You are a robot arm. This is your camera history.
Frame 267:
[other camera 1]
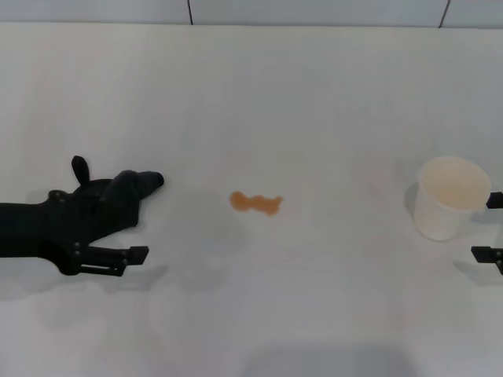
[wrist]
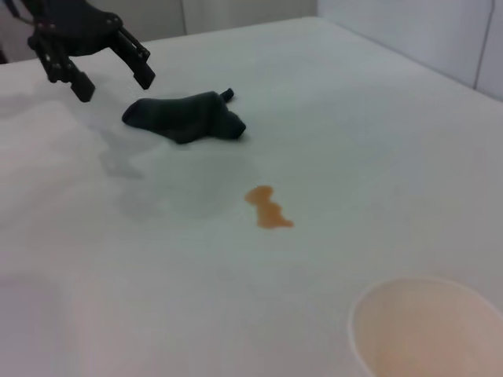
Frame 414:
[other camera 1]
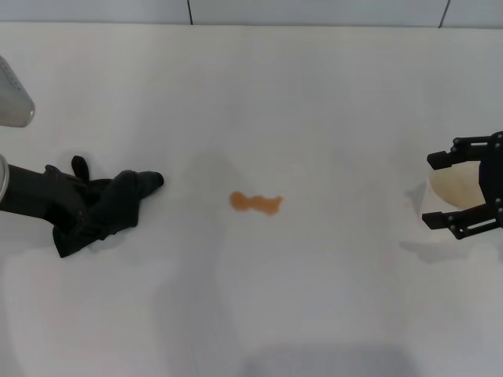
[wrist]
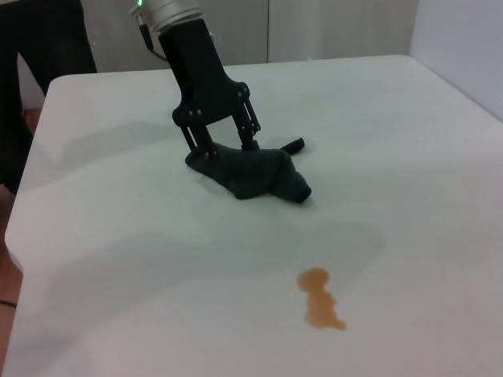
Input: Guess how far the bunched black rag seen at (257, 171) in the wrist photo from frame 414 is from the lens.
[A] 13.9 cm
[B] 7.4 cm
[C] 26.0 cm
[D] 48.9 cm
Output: D
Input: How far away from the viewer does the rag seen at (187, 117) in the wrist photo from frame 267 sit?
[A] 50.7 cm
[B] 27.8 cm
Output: A
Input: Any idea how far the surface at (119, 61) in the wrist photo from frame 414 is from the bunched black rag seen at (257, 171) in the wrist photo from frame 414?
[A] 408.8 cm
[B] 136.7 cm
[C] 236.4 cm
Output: B
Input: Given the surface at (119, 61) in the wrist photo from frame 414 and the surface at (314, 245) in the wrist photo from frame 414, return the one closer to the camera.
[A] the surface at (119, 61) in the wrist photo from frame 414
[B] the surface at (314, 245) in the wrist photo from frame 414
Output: B
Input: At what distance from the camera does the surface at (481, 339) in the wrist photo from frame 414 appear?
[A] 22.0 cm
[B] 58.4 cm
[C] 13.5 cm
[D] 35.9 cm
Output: D
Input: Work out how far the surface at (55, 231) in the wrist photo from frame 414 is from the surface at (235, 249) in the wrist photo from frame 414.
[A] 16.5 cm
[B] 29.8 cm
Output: A
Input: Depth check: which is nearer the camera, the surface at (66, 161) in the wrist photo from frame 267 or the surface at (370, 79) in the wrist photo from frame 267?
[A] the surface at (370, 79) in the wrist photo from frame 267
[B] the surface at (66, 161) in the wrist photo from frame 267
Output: B
